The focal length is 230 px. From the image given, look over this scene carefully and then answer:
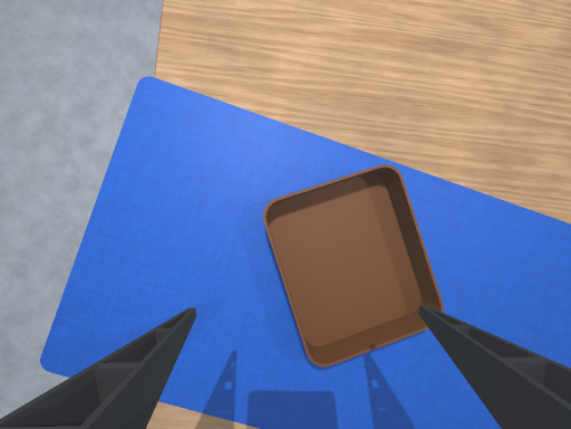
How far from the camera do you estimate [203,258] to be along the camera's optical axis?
203 millimetres

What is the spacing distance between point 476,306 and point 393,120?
0.193 meters

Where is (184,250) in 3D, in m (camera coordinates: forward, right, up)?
(0.202, -0.088, -0.032)

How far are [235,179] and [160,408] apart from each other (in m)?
0.209

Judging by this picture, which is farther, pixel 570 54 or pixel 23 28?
pixel 23 28

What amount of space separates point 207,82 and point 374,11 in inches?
6.68

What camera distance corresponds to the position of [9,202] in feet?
2.475

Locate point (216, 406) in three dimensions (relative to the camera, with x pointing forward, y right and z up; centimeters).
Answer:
(20.2, -6.0, -16.7)

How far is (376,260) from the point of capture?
0.689 feet

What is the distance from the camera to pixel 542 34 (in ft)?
0.751

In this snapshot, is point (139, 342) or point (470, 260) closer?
point (139, 342)

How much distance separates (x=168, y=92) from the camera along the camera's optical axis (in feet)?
0.665

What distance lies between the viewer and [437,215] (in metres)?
0.218

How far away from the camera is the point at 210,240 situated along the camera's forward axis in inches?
8.01

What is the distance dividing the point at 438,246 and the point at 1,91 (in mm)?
1280

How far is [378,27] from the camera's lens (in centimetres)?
21.8

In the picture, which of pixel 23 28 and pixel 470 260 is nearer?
pixel 470 260
